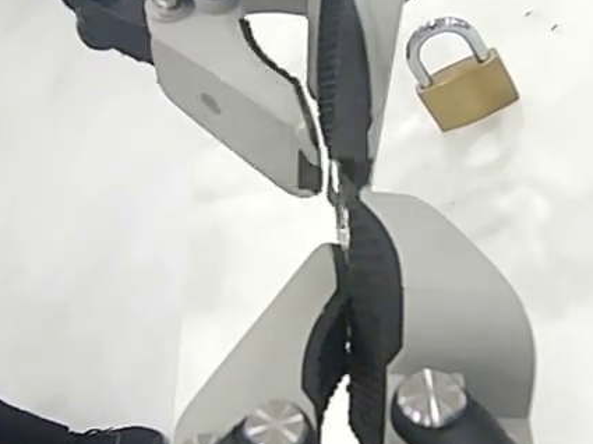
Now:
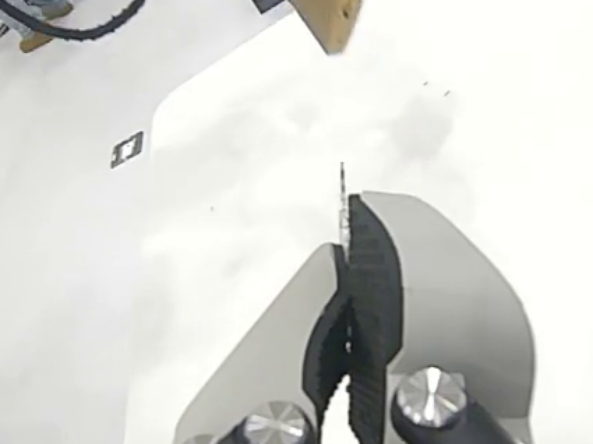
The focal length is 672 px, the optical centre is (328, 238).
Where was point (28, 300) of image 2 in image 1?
[73, 216]
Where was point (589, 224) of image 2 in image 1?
out of view
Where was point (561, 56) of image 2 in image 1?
out of view
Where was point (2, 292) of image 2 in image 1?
[47, 206]
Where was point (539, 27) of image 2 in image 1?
out of view
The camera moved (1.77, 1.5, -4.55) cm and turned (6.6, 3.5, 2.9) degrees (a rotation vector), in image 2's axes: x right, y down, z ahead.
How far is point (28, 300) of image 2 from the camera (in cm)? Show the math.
In image 1: (73, 216)
Lens distortion: too large to triangulate
Estimated depth: about 191.5 cm
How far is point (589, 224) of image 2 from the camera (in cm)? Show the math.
In image 1: out of view, so can't triangulate
Estimated depth: about 31.1 cm
